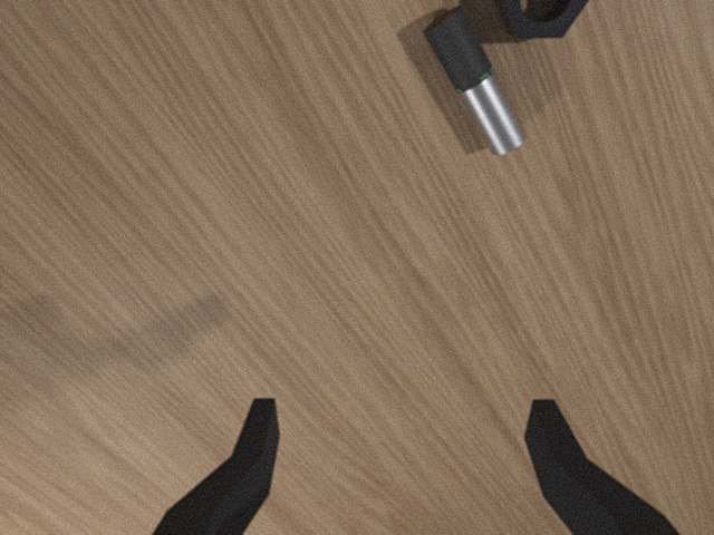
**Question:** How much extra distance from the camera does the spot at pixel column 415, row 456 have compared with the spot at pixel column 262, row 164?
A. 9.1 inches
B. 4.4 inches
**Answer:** B

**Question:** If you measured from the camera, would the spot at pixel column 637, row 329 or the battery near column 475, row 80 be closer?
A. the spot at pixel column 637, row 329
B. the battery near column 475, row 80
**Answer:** B

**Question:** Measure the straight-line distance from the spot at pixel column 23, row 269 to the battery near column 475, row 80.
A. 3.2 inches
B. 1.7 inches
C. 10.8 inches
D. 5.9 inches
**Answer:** C

